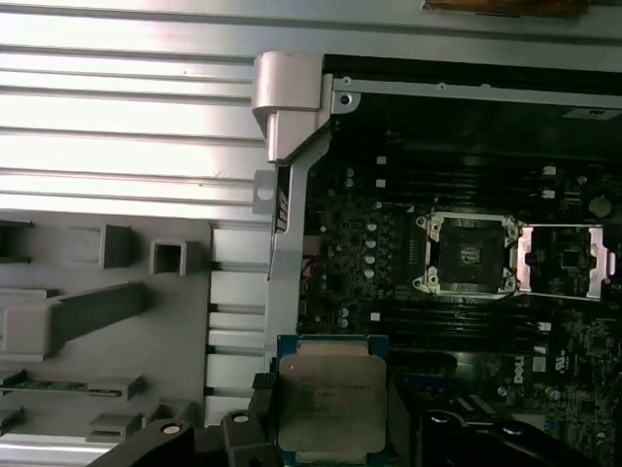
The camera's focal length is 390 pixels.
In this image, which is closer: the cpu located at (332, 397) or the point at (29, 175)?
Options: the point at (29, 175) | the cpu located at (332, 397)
the cpu located at (332, 397)
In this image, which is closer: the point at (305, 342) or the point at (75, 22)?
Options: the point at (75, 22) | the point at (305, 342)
the point at (305, 342)
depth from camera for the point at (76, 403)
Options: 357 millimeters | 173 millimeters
357 millimeters
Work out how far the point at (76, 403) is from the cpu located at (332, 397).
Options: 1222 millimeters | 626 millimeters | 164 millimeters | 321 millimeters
321 millimeters
